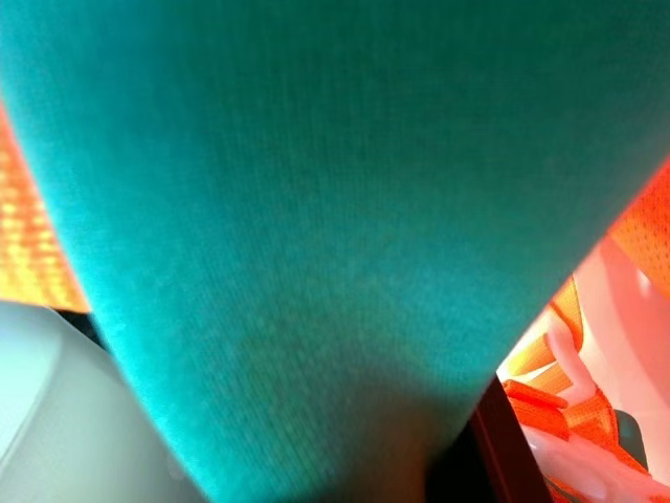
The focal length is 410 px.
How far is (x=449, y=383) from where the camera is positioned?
0.200ft

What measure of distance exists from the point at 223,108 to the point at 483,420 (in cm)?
5.9

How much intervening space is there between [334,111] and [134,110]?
23 millimetres

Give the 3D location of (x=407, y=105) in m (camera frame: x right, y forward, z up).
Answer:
(0.009, 0.049, 0.018)

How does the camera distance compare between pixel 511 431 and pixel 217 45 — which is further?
pixel 511 431

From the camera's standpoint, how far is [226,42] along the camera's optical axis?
0.04 metres

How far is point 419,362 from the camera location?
59mm

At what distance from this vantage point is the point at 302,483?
0.187ft

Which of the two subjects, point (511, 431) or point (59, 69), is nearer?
point (59, 69)

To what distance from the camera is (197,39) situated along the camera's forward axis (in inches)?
1.69

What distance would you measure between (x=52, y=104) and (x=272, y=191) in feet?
0.09

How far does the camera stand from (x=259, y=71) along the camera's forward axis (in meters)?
0.05

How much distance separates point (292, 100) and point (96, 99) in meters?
0.02

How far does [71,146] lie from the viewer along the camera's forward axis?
47mm

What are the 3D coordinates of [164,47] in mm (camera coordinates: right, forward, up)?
(-17, 43, 22)

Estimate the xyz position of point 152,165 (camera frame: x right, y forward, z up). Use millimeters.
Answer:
(-20, 47, 10)

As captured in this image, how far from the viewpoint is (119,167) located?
1.87 inches

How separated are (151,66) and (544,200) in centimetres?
5.1

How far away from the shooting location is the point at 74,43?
42 millimetres
